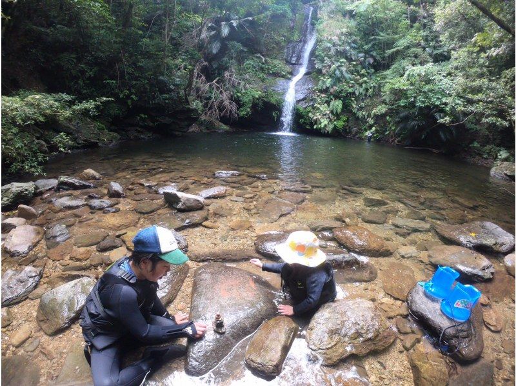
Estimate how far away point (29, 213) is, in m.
4.320
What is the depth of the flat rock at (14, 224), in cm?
398.2
